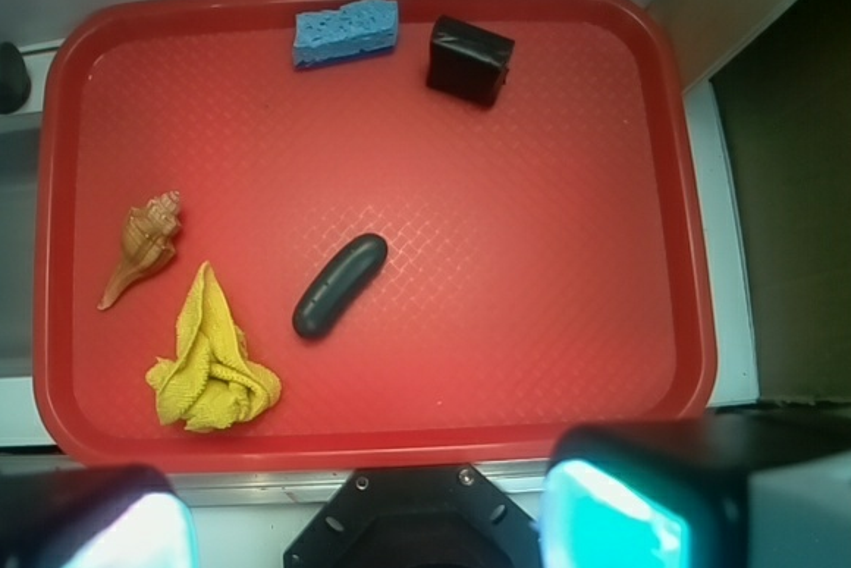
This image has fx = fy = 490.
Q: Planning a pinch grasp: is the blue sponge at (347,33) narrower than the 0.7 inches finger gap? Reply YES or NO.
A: NO.
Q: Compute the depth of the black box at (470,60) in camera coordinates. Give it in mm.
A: 269 millimetres.
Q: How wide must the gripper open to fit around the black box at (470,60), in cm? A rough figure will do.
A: 5 centimetres.
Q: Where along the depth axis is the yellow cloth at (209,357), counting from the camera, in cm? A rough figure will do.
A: 26 centimetres.
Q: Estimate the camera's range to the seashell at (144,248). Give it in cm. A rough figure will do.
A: 28 centimetres.
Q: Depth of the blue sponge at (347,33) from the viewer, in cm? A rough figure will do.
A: 29 centimetres.
